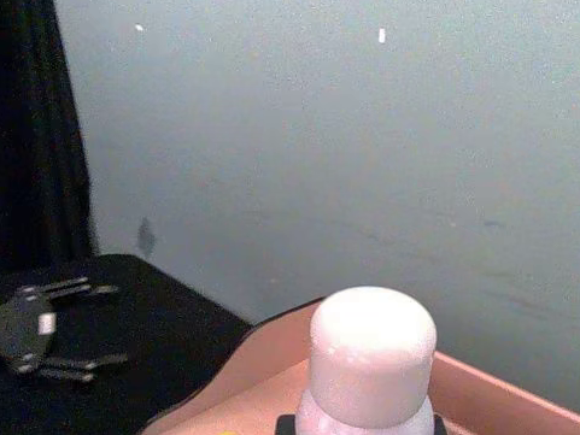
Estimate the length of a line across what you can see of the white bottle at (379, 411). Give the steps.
Real size ≈ 3.9 cm
Endpoints: (298, 409), (432, 413)
Size in the image = sqrt((432 - 298)^2 + (413 - 409)^2) = 134 px
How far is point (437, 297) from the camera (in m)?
0.45
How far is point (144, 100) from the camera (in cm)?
70.9
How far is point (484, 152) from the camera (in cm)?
38.0
